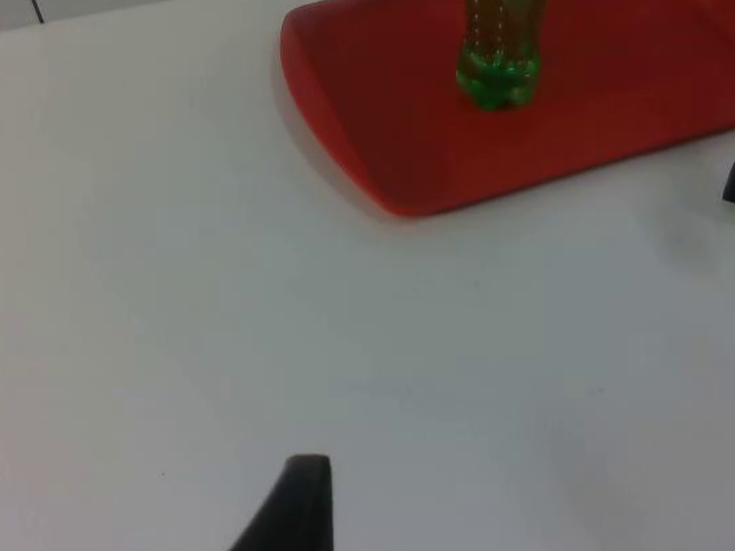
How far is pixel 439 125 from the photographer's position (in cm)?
59.7

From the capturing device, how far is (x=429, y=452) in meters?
0.435

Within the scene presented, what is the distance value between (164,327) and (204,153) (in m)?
0.156

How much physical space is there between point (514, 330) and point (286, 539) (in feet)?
1.335

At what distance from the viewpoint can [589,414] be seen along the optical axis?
447 mm

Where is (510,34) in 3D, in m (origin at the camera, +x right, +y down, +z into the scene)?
(0.096, -0.163, 0.562)

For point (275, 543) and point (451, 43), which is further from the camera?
point (451, 43)

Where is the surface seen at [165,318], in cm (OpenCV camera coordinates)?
(-12.2, 2.6, 49.6)

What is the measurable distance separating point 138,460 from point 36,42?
0.413m

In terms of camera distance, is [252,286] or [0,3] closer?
[252,286]

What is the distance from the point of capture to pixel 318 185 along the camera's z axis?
0.567 meters

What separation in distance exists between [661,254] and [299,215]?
23.2 centimetres

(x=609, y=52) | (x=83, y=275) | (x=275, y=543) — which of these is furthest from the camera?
(x=609, y=52)

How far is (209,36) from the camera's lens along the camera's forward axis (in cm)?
68.3

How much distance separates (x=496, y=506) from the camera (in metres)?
0.415

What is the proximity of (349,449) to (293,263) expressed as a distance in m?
0.137

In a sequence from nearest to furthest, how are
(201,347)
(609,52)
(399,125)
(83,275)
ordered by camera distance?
(201,347), (83,275), (399,125), (609,52)

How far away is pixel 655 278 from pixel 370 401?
19.3 cm

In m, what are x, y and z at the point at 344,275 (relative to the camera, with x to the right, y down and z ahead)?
(-0.015, 0.000, 0.514)

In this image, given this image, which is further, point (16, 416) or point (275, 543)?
point (16, 416)

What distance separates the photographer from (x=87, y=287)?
51.4cm

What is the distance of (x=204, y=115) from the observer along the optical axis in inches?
24.35

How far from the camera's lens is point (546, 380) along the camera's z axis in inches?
18.18
